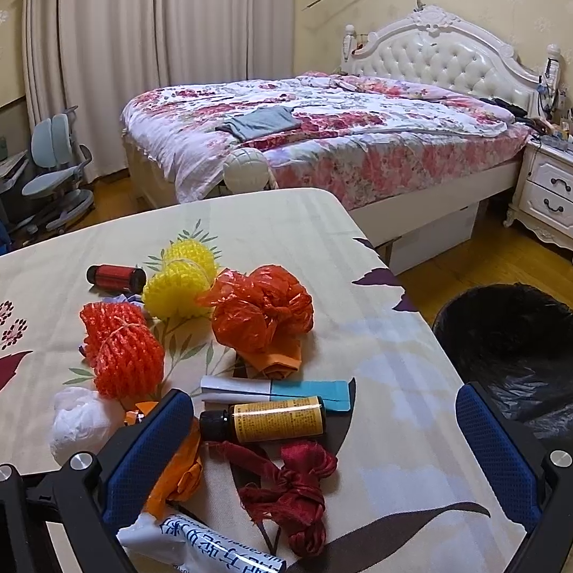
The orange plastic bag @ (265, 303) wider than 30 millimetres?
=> yes
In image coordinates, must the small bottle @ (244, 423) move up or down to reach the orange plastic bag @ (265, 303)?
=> up
